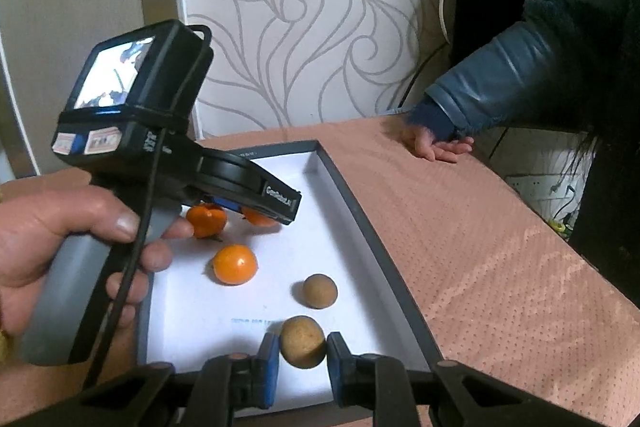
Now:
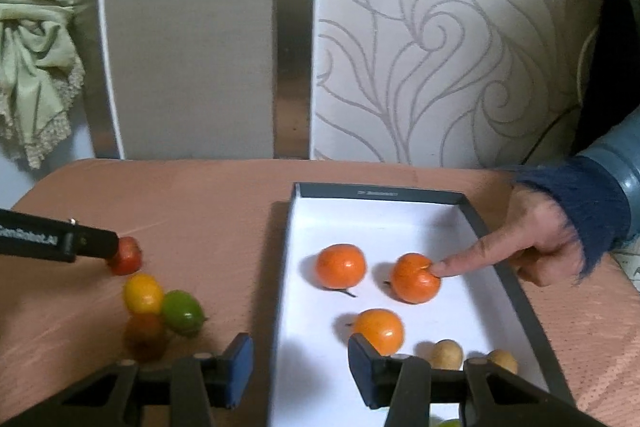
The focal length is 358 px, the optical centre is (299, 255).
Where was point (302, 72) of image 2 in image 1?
hidden
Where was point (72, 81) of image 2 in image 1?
out of view
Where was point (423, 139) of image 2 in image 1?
[300, 102]
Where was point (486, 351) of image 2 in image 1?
[339, 264]
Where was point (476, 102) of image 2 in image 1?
[345, 59]
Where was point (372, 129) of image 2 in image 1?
[251, 102]
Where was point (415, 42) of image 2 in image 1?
[277, 17]
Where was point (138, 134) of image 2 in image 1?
[48, 150]
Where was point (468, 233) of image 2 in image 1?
[326, 174]
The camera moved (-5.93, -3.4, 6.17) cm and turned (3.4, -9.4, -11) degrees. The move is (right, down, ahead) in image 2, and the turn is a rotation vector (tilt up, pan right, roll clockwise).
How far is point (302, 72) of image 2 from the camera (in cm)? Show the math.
In image 1: hidden, so can't triangulate
Depth by eye ≈ 46.3 cm
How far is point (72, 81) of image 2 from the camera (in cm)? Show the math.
In image 1: out of view, so can't triangulate
Depth by eye ≈ 44.3 cm
